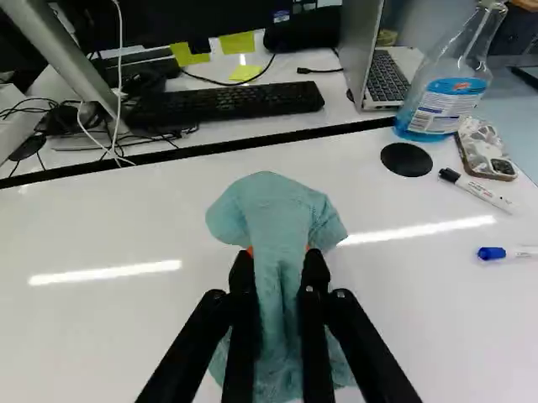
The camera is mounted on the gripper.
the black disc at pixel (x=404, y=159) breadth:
90 mm.
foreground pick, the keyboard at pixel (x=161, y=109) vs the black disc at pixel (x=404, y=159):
The black disc.
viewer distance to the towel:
147 mm.
